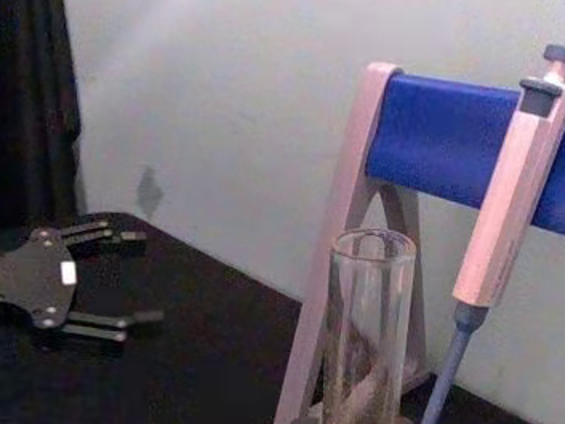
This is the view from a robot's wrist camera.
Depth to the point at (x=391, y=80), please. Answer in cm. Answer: approximately 40.5 cm
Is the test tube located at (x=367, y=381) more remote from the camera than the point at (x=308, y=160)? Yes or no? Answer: no
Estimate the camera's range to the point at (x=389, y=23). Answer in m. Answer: approximately 0.527 m
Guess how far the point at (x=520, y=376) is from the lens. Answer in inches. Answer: approximately 19.3 in
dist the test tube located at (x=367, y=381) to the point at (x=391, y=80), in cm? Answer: approximately 31.0 cm
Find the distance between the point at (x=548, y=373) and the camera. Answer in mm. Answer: approximately 471 mm
